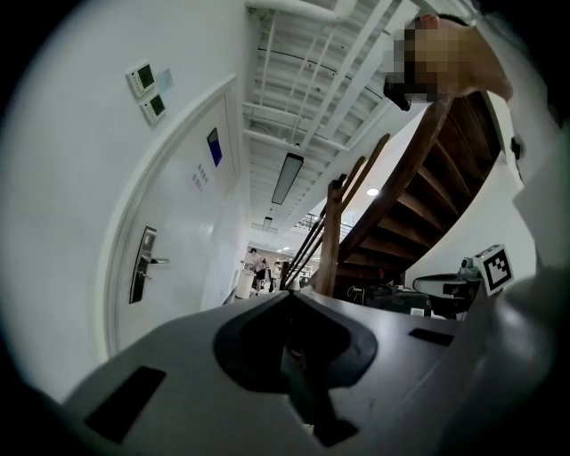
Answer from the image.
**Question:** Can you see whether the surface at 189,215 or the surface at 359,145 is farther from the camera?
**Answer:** It's the surface at 359,145.

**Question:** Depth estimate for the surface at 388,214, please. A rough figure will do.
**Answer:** That's 108 centimetres.

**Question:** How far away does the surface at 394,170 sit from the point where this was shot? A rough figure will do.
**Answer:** Its depth is about 85 centimetres.

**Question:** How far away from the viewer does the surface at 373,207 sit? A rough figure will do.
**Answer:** Roughly 104 centimetres from the viewpoint.

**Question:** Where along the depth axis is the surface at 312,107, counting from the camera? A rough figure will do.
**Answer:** Roughly 98 centimetres.

